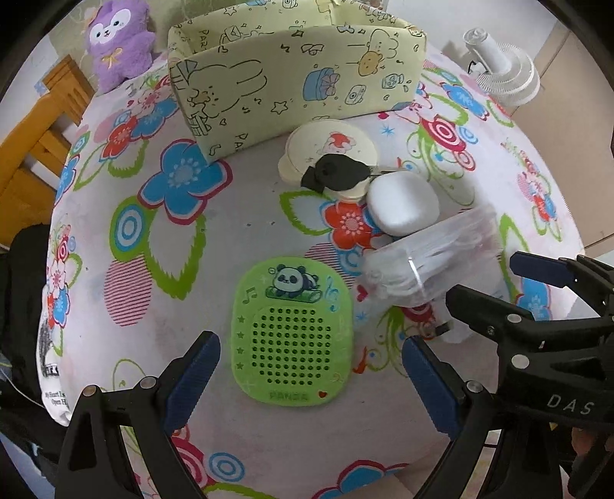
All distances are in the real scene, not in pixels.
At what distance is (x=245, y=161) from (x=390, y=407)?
0.209 meters

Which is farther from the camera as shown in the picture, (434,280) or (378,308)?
(378,308)

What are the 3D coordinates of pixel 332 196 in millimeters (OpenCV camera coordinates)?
(17, -51, 161)

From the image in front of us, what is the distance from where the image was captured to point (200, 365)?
0.087 m

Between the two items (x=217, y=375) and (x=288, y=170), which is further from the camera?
(x=288, y=170)

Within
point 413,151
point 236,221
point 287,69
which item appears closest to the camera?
point 287,69

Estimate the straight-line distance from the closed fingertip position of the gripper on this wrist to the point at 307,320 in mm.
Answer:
6

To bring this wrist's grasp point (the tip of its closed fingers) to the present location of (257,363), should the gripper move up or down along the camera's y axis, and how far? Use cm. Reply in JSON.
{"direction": "down", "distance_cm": 2.1}

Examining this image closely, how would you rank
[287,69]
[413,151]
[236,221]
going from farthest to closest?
[413,151], [236,221], [287,69]

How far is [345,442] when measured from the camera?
0.124m

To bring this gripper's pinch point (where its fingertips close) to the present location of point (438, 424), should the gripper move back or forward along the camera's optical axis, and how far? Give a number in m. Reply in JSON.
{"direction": "back", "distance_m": 0.067}

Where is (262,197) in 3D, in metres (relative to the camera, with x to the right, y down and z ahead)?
(-0.033, -0.050, 0.162)

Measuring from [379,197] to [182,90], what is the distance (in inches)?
5.68

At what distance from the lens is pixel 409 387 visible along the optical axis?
13.4cm

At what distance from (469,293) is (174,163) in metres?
0.237

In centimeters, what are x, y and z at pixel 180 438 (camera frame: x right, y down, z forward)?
(-9.3, 12.3, 11.8)

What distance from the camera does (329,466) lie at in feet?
0.388

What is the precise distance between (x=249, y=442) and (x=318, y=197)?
178 millimetres

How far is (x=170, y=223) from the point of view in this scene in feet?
0.509

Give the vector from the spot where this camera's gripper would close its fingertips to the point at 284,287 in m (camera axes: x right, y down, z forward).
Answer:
(-0.015, -0.023, 0.009)

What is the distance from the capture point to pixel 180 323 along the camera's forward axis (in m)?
0.139

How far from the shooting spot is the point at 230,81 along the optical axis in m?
0.103

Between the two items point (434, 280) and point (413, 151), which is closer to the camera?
point (434, 280)

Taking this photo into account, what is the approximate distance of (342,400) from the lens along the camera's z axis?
0.131 meters

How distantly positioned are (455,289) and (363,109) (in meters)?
0.171

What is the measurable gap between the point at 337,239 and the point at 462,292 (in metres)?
0.086

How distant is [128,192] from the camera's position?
0.161 metres
